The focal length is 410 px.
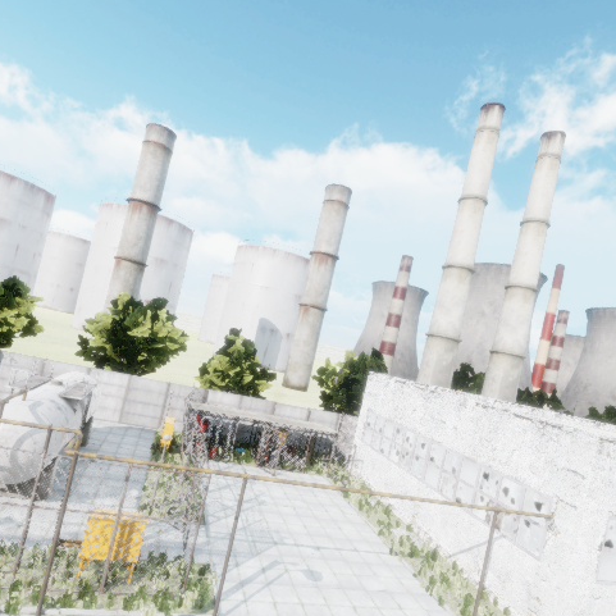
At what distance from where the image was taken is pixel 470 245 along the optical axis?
36.2m

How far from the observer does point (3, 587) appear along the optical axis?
10942 millimetres

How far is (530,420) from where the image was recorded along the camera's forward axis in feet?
57.7

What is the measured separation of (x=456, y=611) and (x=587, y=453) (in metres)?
7.77

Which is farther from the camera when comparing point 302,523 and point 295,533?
point 302,523

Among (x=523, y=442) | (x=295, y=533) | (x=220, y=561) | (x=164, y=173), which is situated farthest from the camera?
(x=164, y=173)

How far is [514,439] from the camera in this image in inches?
712

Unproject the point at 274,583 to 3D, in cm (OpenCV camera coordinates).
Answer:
(-124, 1019, 1443)

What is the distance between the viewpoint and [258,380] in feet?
110

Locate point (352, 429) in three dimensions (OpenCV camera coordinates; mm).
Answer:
(3544, 9911, 32565)

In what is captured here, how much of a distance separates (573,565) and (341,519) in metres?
10.9

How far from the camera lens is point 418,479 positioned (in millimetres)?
23425

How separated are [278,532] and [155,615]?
8.17 m

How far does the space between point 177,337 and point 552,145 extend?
38.4 m

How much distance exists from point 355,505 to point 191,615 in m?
14.7

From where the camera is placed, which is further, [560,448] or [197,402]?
[197,402]

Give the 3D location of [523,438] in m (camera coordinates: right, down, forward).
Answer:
(9.18, 5.68, 17.68)

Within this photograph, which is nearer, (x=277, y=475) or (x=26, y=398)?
(x=26, y=398)

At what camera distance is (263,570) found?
1507 centimetres

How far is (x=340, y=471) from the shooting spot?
28.2 metres

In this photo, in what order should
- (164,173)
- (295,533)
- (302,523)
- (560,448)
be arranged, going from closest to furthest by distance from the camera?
(560,448) → (295,533) → (302,523) → (164,173)

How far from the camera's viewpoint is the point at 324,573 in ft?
52.1

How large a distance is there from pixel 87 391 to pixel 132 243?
58.2m
